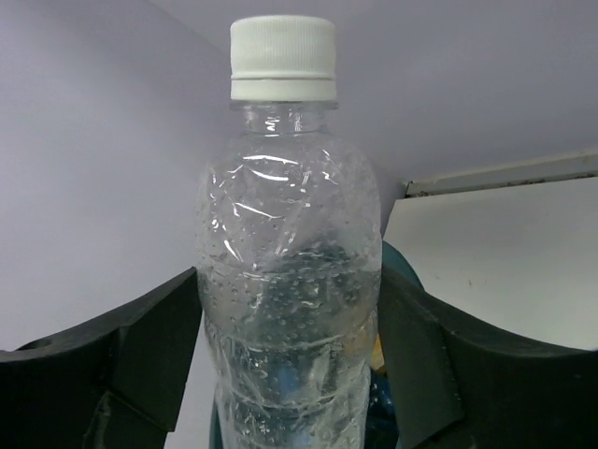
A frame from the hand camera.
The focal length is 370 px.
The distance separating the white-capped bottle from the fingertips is 3.7 cm.
